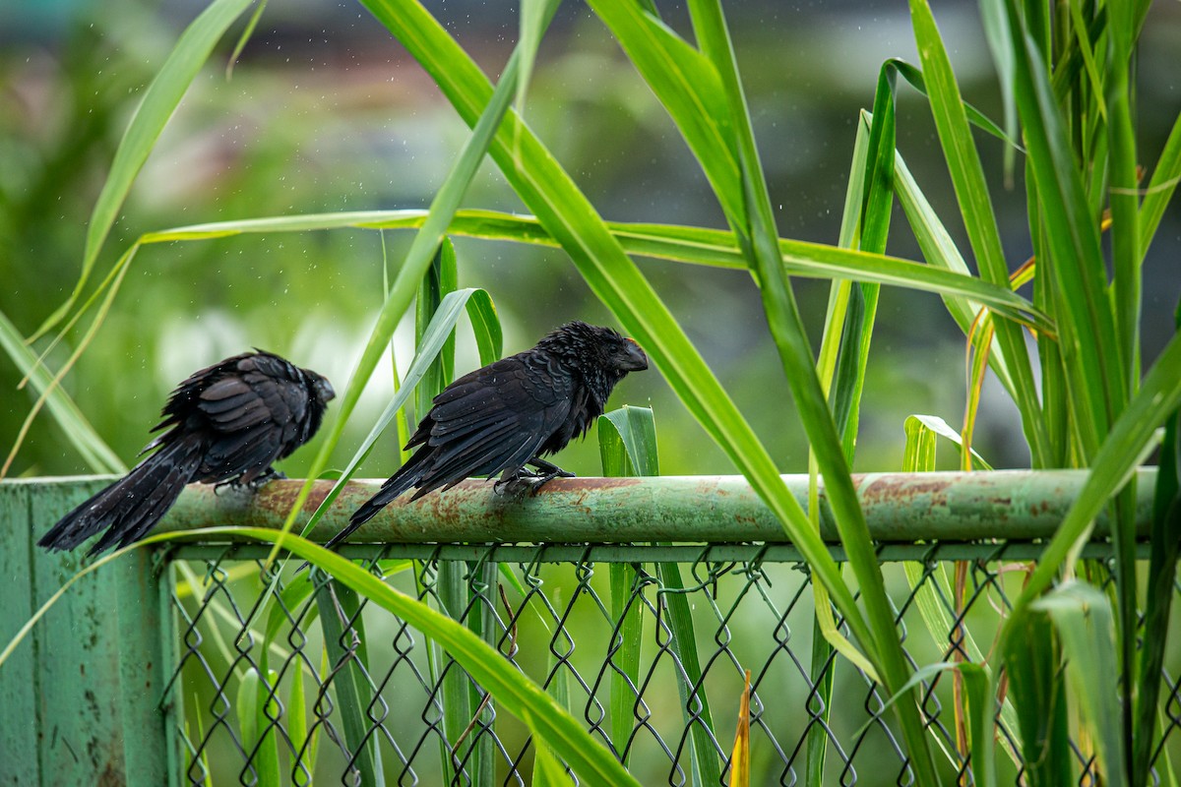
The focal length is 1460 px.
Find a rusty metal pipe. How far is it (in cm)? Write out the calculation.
Position in the image: (661, 509)
Opposite edges: (8, 484), (1149, 501)
Span in pixels = √((1149 − 8)² + (501 − 484)²) = 1141 px
Physical span ≈ 88.0 cm
Depth = focal length × physical span ÷ span in pixels = 1460 × 88.0 ÷ 1141 = 112.6 cm
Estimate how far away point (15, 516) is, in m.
1.474
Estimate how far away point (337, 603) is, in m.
1.230
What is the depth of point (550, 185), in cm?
97.0
